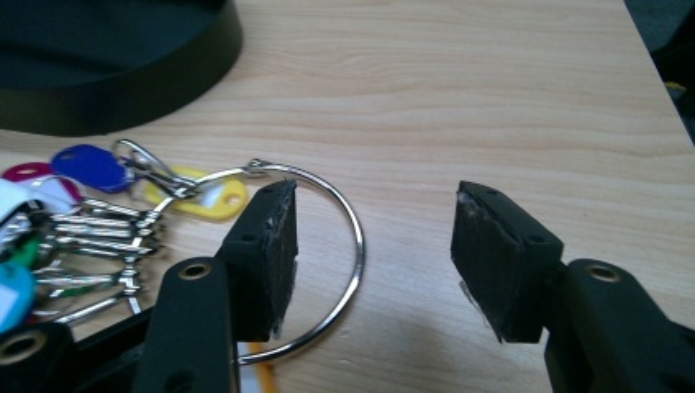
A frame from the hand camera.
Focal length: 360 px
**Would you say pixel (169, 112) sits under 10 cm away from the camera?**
No.

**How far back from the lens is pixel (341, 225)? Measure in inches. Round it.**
6 in or so.

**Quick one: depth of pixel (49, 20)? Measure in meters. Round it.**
Looks like 0.25 m.

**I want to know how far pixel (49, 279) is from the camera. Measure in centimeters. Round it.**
I'd say 13 cm.

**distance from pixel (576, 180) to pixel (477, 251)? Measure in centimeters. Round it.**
Somewhere around 10 cm.

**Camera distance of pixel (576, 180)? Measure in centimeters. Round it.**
About 16 cm.

